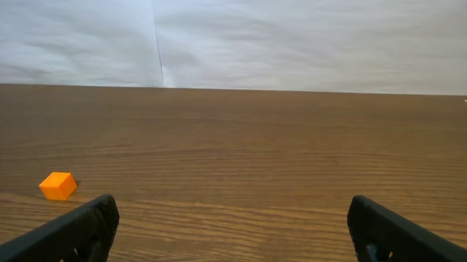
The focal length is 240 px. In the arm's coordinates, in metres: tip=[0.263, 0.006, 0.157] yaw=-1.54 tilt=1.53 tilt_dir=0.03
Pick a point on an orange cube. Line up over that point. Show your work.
Orange cube: pixel (59, 185)
Where the gripper would land: below the image
Gap right in the image ≈ -0.227 m
Gap up in the image ≈ 0.153 m
Image right, in the arm's axes = (cos(yaw), sin(yaw)) = (cos(-1.54), sin(-1.54)) = (0.031, -1.000)
Image up, in the arm's axes = (-sin(yaw), cos(yaw)) = (1.000, 0.031)
Move = gap right · image right + gap up · image up = -0.227 · (0.031, -1.000) + 0.153 · (1.000, 0.031) = (0.146, 0.232) m
Target = tip + move = (0.263, 0.006) + (0.146, 0.232) = (0.409, 0.238) m
Distance to move = √(0.146² + 0.232²) = 0.274 m
Already lined up (within 0.02 m)? 0.274 ≥ 0.02, so no
